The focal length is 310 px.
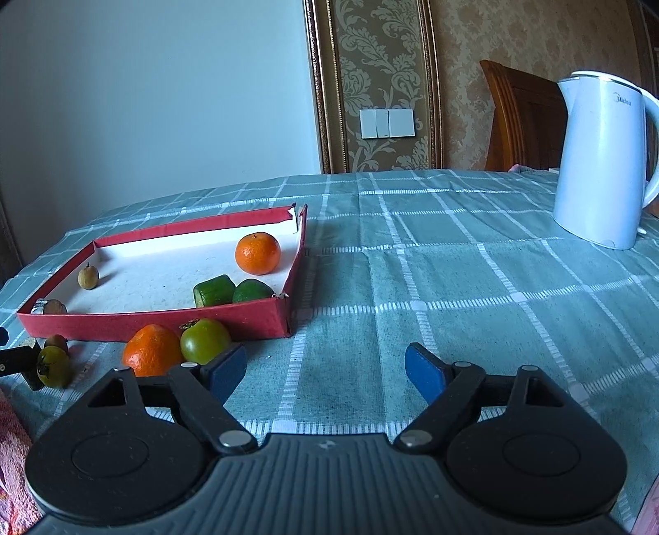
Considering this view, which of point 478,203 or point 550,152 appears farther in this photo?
point 550,152

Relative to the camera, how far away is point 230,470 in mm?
46

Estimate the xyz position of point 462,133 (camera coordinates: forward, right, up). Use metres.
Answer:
(0.949, 0.489, 0.505)

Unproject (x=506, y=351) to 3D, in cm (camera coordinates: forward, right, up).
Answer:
(17.8, 12.1, -5.2)

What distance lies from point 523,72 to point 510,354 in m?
1.268

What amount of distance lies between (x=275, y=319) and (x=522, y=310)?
19.2 centimetres

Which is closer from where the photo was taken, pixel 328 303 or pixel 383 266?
pixel 328 303

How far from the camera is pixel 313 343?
208mm

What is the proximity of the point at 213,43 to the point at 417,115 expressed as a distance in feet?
2.190

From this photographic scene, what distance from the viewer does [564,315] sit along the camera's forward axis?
19.5 cm

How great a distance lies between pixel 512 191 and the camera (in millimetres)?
483

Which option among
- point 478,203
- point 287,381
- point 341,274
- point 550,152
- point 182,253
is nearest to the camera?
point 287,381

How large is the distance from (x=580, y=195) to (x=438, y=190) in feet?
0.811

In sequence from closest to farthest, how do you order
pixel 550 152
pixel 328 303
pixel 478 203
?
pixel 328 303, pixel 478 203, pixel 550 152

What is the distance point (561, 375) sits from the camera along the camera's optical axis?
149 mm

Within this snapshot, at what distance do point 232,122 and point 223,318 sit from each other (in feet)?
2.649

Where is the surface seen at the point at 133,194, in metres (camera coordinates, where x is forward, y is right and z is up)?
(0.833, -0.626, 0.259)

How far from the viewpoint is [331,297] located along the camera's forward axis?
0.834 ft

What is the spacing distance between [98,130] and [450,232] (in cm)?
103.6

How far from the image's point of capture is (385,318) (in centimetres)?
22.3

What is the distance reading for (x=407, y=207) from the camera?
1.397 ft

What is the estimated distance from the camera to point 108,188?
2.628 feet
